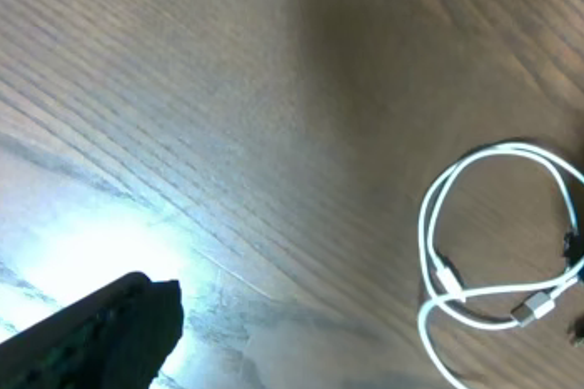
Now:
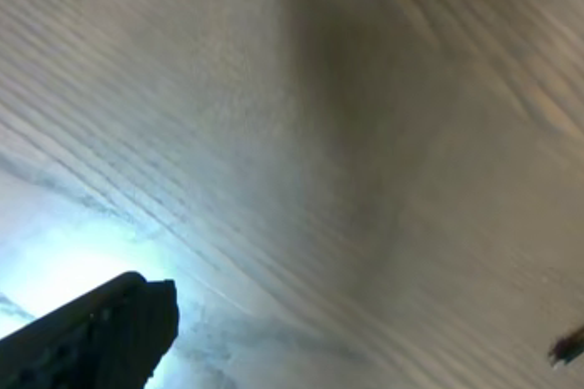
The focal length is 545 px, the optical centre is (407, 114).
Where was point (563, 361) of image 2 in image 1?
[582, 339]
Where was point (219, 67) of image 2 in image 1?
[229, 49]
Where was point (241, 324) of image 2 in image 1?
[258, 305]
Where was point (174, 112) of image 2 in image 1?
[186, 95]
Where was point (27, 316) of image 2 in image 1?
[47, 299]
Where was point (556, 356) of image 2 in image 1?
[575, 334]
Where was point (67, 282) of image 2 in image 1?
[86, 266]
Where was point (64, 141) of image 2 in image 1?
[77, 126]
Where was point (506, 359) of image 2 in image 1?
[524, 337]
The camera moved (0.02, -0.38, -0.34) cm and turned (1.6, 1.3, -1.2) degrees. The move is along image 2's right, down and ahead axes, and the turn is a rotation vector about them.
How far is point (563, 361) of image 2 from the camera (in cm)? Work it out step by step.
Same point in image 1: (582, 339)
Lens distortion: small
Without the rotation = (582, 339) rotated by (-1.6, -1.3, 1.2) degrees = (566, 359)
Parallax in x = 566 - 563 = 3 px, too small to triangulate
Estimated depth ≈ 36.2 cm
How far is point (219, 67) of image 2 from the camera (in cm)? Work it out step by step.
Same point in image 1: (229, 49)
Lens distortion: small
Without the rotation = (229, 49) rotated by (-1.6, -1.3, 1.2) degrees = (217, 60)
Parallax in y = 60 - 67 = -7 px, too small to triangulate
Estimated depth ≈ 30.4 cm
